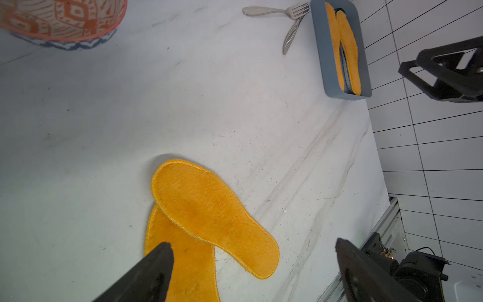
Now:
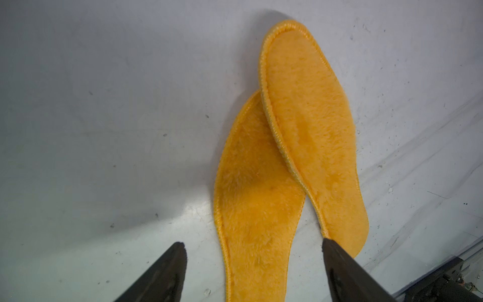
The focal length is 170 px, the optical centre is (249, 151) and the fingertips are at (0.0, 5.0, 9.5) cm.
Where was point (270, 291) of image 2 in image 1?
out of view
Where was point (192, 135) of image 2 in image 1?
[123, 241]
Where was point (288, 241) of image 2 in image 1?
[212, 280]
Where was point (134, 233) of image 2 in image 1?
out of view
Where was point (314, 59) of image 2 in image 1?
[187, 171]
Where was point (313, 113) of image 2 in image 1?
[197, 197]
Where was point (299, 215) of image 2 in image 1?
[214, 258]
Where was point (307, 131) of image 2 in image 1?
[195, 209]
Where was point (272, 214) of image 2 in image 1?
[192, 266]
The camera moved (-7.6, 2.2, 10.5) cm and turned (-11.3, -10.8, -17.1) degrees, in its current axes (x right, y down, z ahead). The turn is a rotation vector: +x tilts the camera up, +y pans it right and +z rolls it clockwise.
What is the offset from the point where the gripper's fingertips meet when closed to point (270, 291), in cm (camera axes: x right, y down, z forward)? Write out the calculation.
Match in image 1: out of view, so can't triangulate
Depth by eye ≈ 16.0 cm
Right of the camera ≈ 2.0 cm
Down from the camera ≈ 12.3 cm
From the fingertips = (right, down, depth) − fingertips = (2.0, 12.3, 16.0) − (0.0, 5.0, 9.5) = (2.0, 7.3, 6.5) cm
Is that point where the fingertips would close? no
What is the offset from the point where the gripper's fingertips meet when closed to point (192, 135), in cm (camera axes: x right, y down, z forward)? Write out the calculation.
Match in image 1: (123, 241)
Lens distortion: small
Without the rotation = (123, 241) rotated by (11.3, 10.8, 17.1) degrees = (160, 166)
Shift in x = 160 − 192 = -32 px
Pixels from centre = 160 − 249 = -89 px
Depth = (focal length × move right − pixels from centre × move ahead) / shift = (170 × (-7.6) − (-89) × 10.5) / (-32) = (-1292 − (-934.5)) / (-32) = -357.5 / (-32) = 11.2 cm
Right of the camera = (x − centre x) × depth / focal length = (192 − 249) × 11.2 / 170 = -3.8 cm
Down from the camera = (y − centre y) × depth / focal length = (135 − 151) × 11.2 / 170 = -1.1 cm
From the fingertips = (right, down, depth) − fingertips = (-3.8, -1.1, 11.2) − (0.0, 5.0, 9.5) = (-3.8, -6.1, 1.7) cm
Is that point where the fingertips would close? no
